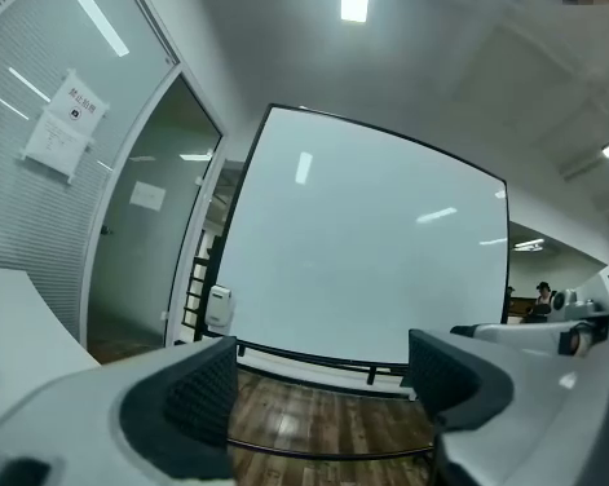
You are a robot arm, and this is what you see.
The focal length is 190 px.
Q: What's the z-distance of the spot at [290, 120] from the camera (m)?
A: about 0.686 m
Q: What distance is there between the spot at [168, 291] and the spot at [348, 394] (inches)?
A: about 78.5 in
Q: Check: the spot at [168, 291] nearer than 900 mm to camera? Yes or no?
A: no
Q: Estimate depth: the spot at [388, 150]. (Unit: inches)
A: about 26.6 in
